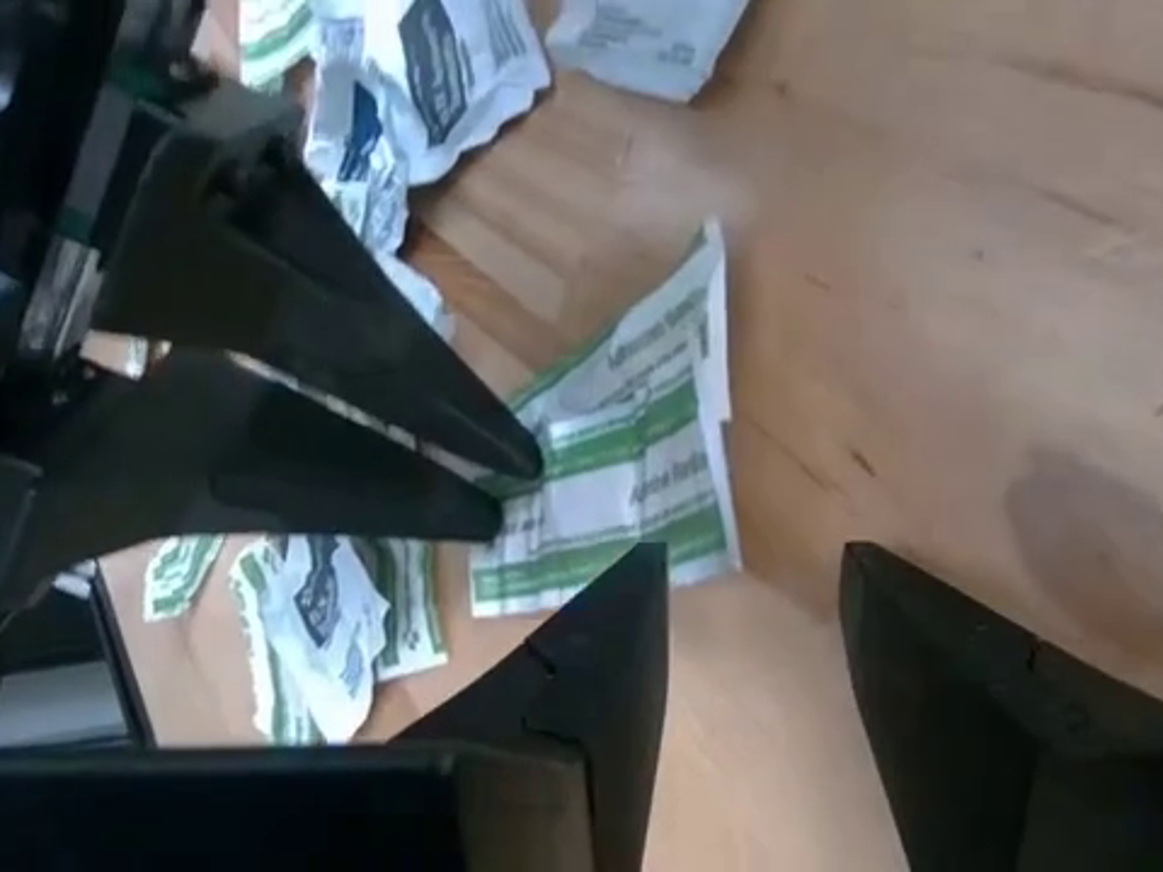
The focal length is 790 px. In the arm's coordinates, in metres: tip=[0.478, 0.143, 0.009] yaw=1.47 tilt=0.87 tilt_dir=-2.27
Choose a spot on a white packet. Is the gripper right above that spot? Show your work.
White packet: pixel (645, 44)
Spot straight below the gripper: (807, 564)
Error right in the picture ~ -0.031 m
Error up in the picture ~ 0.092 m
Picture right, in the arm's axes = (cos(yaw), sin(yaw)) = (cos(1.47), sin(1.47)) = (0.101, 0.995)
Picture up, in the arm's axes = (-sin(yaw), cos(yaw)) = (-0.995, 0.101)
Move = error right * picture right + error up * picture up = -0.031 * (0.101, 0.995) + 0.092 * (-0.995, 0.101) = (-0.095, -0.022) m
New position = tip + move = (0.478, 0.143) + (-0.095, -0.022) = (0.383, 0.121) m
Length of the move = sqrt((-0.095)**2 + (-0.022)**2) = 0.098 m
Lined up (within 0.02 m)? 0.098 >= 0.02, so no
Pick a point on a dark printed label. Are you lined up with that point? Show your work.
Dark printed label: pixel (437, 56)
Spot straight below the gripper: (807, 564)
Error right in the picture ~ -0.097 m
Error up in the picture ~ 0.115 m
Picture right, in the arm's axes = (cos(yaw), sin(yaw)) = (cos(1.47), sin(1.47)) = (0.101, 0.995)
Picture up, in the arm's axes = (-sin(yaw), cos(yaw)) = (-0.995, 0.101)
Move = error right * picture right + error up * picture up = -0.097 * (0.101, 0.995) + 0.115 * (-0.995, 0.101) = (-0.124, -0.085) m
New position = tip + move = (0.478, 0.143) + (-0.124, -0.085) = (0.354, 0.058) m
Length of the move = sqrt((-0.124)**2 + (-0.085)**2) = 0.150 m
Lined up (within 0.02 m)? 0.150 >= 0.02, so no
